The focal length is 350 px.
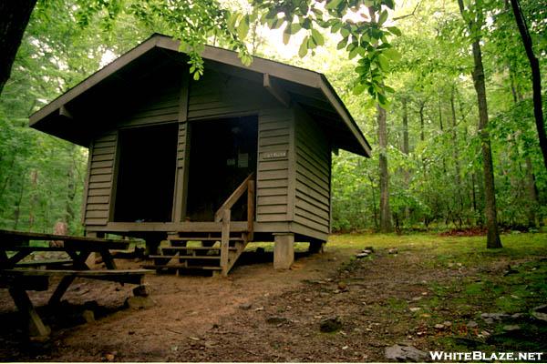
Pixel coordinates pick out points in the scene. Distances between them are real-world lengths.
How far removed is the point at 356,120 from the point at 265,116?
52.2ft

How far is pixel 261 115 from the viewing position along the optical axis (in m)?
8.08

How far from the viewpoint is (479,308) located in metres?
4.33

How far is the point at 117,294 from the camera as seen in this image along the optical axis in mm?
6055

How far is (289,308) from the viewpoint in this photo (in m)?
5.00

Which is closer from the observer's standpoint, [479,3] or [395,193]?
[479,3]

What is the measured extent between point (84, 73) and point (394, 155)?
678 inches

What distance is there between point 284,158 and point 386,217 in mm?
8331

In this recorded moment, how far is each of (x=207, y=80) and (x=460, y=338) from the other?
751 centimetres

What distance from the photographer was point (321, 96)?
7266mm

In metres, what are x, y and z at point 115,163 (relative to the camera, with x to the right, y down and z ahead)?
(-4.26, -0.50, 9.41)

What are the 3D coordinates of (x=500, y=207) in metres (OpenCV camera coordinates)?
(8.33, 0.92, 12.78)

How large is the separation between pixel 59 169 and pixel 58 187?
1.74 m

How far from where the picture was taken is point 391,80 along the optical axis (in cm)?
1574

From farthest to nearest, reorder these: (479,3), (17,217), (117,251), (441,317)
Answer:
(17,217) → (117,251) → (479,3) → (441,317)

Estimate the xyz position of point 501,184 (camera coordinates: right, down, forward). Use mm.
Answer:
(10539, 105, 16109)

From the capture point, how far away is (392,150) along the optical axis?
1500 cm

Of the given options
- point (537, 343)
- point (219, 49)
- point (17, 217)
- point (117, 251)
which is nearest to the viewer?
point (537, 343)

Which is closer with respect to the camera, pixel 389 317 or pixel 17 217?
pixel 389 317

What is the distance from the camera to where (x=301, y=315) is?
465cm

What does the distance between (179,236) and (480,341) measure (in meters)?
6.31

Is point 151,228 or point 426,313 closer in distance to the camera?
point 426,313

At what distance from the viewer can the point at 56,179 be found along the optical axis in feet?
70.8
